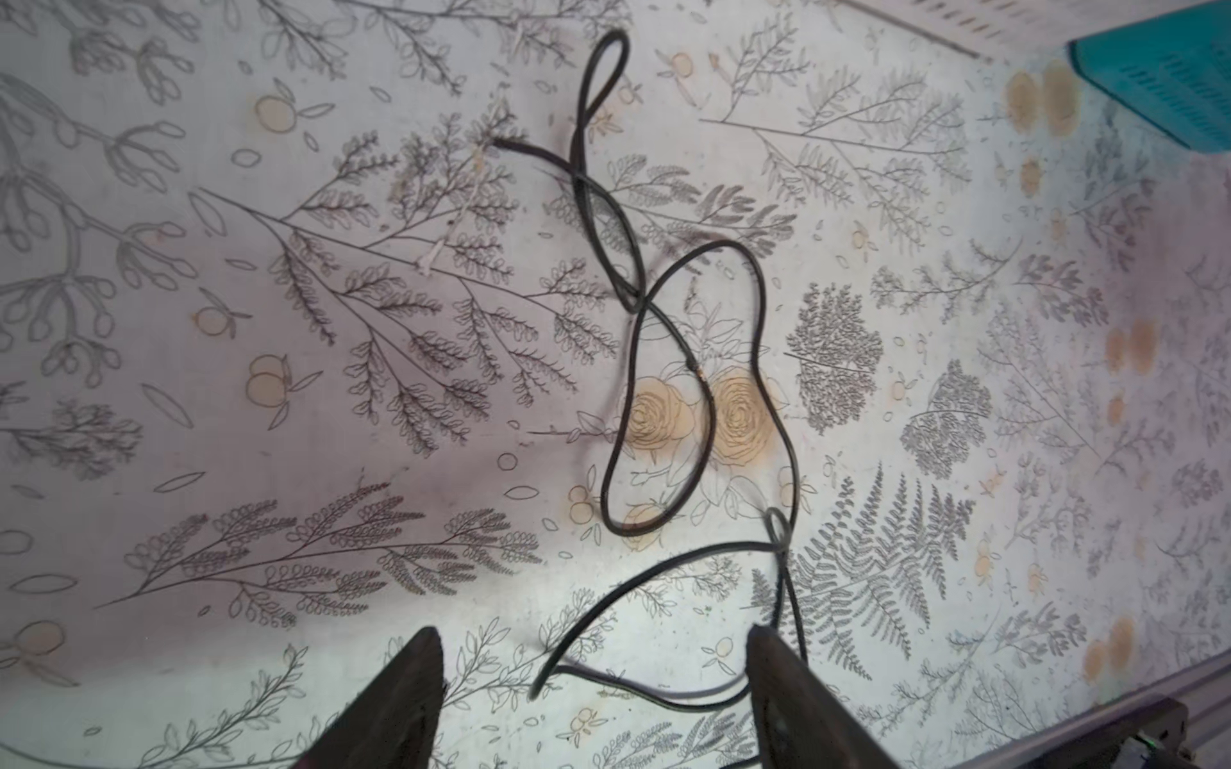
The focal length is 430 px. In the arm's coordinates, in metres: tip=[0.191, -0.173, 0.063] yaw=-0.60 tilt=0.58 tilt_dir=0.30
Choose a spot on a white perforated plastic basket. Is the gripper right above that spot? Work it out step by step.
White perforated plastic basket: pixel (994, 27)
Going straight down, the gripper lands at: (529, 559)
Error right in the picture ≈ 0.202 m
Error up in the picture ≈ 0.204 m
Picture right, in the arm's axes = (cos(yaw), sin(yaw)) = (cos(-0.60), sin(-0.60)) = (0.825, -0.565)
Picture up, in the arm's axes = (-sin(yaw), cos(yaw)) = (0.565, 0.825)
Move = error right · picture right + error up · picture up = 0.202 · (0.825, -0.565) + 0.204 · (0.565, 0.825) = (0.282, 0.054) m
Goal = tip + move = (0.191, -0.173) + (0.282, 0.054) = (0.473, -0.119) m
Distance to move = √(0.282² + 0.054²) = 0.287 m
Lined up (within 0.02 m)? 0.287 ≥ 0.02, so no
